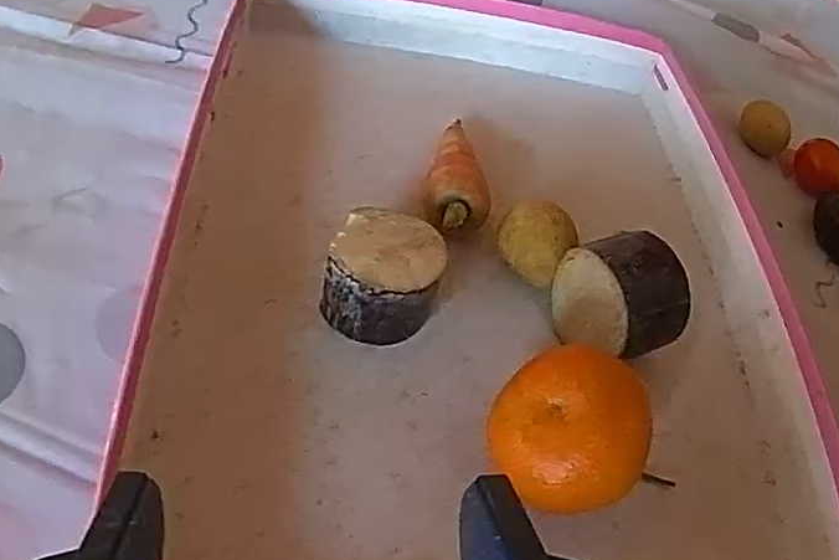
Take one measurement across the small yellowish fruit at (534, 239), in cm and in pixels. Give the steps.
True span ≈ 2.5 cm
Edges: (513, 273), (557, 204)
Span in the image = √((557 - 513)² + (273 - 204)²) = 82 px
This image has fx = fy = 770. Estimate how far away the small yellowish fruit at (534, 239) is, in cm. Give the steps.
Distance from the camera = focal length · true span / span in the image = 770 · 2.5 / 82 = 23.5 cm
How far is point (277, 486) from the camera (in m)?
0.181
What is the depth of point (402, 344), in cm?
21.2
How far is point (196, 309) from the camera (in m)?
0.212
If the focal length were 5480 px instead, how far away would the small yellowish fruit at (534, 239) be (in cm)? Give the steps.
Distance from the camera = focal length · true span / span in the image = 5480 · 2.5 / 82 = 167.1 cm
